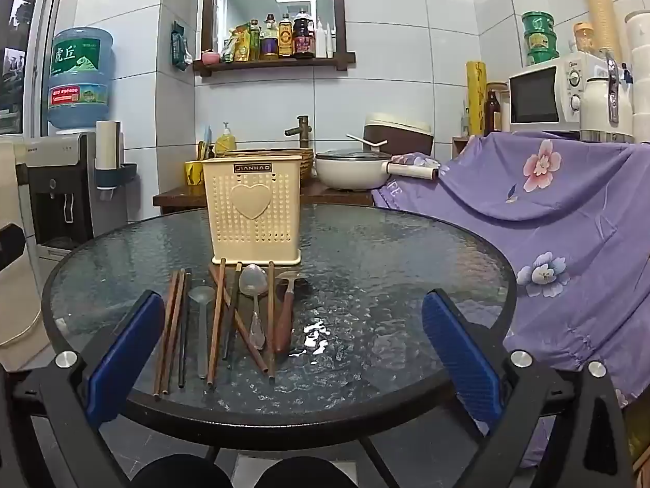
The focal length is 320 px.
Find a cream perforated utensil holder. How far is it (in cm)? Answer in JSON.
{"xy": [255, 211], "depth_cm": 44.9}
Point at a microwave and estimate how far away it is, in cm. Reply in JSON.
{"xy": [544, 94], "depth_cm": 78.3}
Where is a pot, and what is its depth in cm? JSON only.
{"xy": [350, 170], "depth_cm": 105.2}
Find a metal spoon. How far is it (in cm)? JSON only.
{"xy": [255, 284], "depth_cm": 37.1}
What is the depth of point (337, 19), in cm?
134.9
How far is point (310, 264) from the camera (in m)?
0.465
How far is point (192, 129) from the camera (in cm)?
148.4
